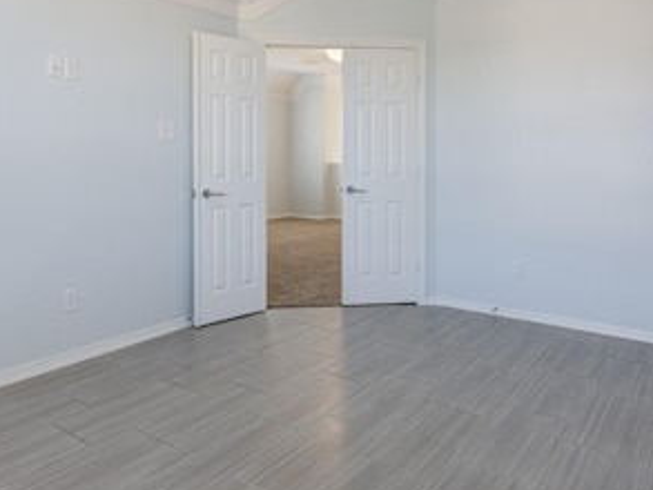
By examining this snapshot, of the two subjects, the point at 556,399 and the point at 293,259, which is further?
the point at 293,259

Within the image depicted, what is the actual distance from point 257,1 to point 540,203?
275 centimetres

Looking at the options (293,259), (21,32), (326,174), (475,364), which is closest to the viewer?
(21,32)

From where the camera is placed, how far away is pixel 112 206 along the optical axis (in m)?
3.55

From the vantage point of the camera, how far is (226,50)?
400 centimetres

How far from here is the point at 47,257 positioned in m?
3.22

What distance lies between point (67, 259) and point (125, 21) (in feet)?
5.35

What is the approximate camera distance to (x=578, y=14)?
148 inches

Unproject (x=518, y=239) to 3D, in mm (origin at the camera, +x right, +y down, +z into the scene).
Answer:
(1459, -84, 4274)

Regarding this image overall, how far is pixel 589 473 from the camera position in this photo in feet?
7.86

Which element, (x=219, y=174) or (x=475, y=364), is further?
(x=219, y=174)

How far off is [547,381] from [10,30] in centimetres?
363

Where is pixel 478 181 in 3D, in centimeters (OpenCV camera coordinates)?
(120, -55, 436)

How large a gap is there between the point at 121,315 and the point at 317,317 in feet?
4.88

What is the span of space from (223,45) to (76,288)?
2.06m

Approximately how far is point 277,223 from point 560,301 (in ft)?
19.4

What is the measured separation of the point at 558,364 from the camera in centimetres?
349

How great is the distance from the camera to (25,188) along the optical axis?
3.05 m

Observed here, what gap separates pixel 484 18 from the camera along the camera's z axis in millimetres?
4096

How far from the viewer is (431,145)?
4.47 metres

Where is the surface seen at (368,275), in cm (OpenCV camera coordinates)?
(34, 21, 462)

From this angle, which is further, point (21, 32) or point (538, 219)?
point (538, 219)

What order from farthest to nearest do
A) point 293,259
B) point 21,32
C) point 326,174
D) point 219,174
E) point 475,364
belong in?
point 326,174 > point 293,259 > point 219,174 > point 475,364 > point 21,32
